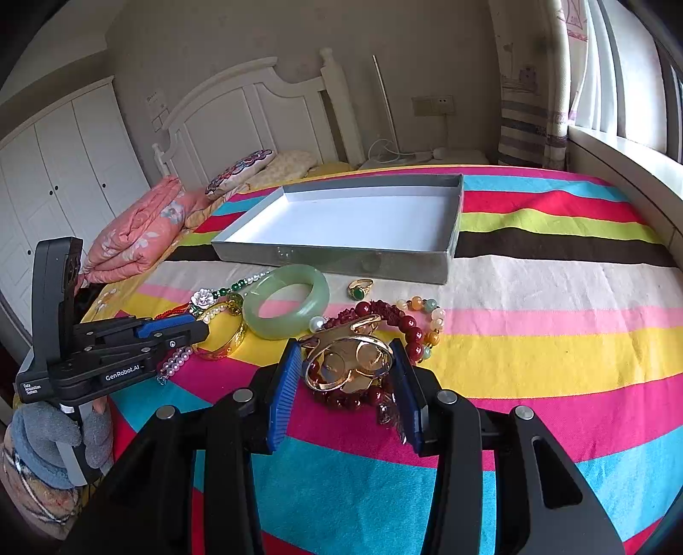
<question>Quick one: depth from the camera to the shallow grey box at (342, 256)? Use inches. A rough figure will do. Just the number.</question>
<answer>9</answer>
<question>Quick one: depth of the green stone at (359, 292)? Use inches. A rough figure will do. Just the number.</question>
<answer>8</answer>
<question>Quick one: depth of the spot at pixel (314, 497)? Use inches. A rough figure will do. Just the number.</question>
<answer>4</answer>
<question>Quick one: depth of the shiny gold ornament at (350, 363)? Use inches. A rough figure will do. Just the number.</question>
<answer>4</answer>
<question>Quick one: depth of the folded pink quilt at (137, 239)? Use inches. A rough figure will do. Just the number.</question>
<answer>35</answer>
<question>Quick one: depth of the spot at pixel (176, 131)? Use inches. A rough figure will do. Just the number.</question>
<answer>51</answer>
